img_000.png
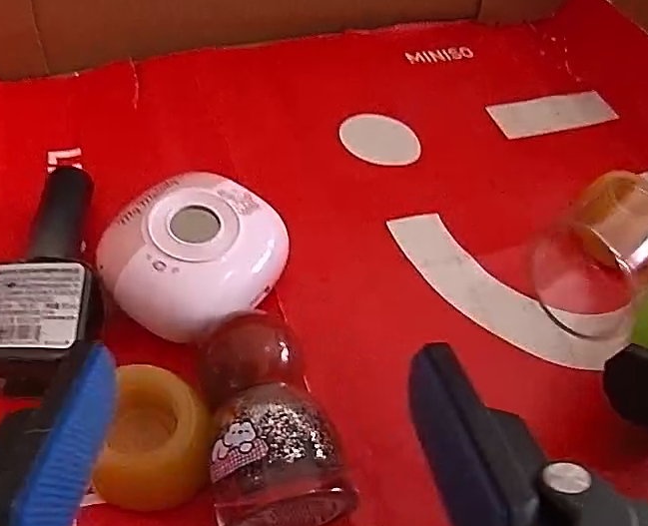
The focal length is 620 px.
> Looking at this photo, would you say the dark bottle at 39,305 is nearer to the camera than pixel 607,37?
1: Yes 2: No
1
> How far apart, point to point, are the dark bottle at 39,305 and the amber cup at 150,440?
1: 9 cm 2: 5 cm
2
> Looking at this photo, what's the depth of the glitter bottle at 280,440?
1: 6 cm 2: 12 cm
2
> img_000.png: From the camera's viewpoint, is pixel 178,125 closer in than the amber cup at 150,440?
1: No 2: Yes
1
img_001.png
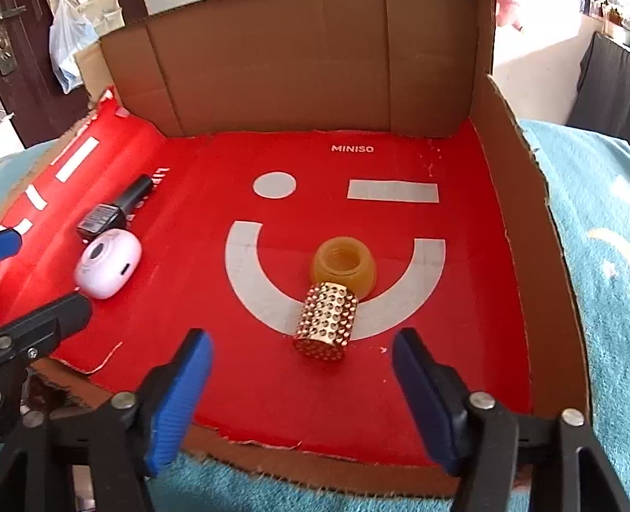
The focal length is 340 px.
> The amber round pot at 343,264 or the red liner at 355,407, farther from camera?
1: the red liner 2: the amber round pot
2
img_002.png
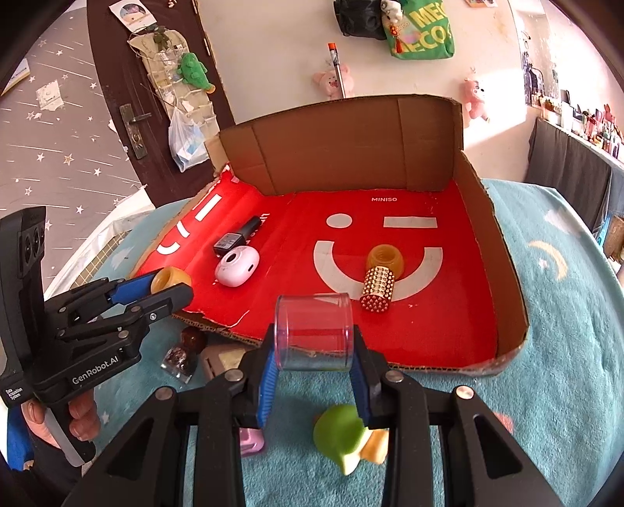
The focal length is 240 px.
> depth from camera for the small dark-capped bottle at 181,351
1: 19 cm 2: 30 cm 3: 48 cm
1
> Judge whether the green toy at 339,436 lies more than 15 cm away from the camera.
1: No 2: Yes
1
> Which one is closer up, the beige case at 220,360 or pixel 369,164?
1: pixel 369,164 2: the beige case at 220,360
2
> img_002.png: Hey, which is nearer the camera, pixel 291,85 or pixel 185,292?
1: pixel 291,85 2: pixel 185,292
2
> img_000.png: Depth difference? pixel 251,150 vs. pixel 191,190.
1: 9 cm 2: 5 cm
2
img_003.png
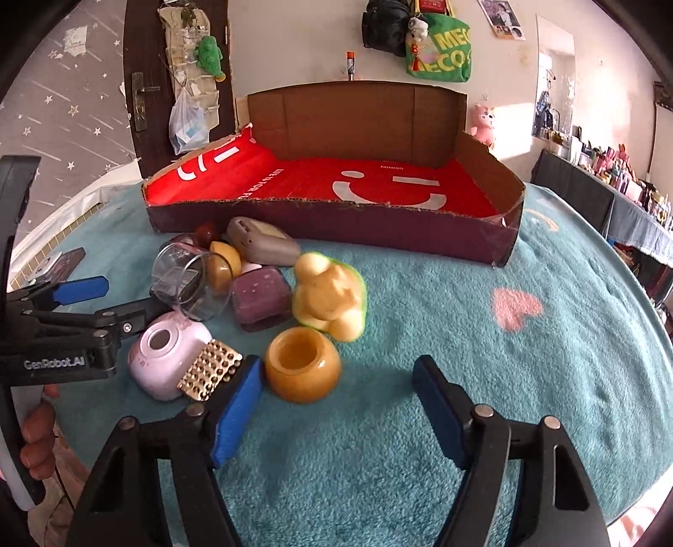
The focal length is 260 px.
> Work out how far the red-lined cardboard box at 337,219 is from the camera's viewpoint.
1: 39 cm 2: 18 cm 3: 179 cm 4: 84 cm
2
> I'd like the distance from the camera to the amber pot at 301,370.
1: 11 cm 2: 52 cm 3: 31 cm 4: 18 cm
1
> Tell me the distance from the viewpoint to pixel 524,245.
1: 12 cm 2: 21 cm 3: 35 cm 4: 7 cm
2
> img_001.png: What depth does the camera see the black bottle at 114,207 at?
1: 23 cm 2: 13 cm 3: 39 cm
1
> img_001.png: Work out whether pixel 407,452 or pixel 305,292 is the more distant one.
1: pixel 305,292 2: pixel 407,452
1
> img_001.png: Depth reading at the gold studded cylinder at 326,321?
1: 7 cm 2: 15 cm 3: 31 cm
2
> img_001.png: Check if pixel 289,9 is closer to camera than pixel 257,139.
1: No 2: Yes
2
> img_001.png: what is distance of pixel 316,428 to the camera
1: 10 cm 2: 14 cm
2
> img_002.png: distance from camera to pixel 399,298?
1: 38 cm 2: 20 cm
2
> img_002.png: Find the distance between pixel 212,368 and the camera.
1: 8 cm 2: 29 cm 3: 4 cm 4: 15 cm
4
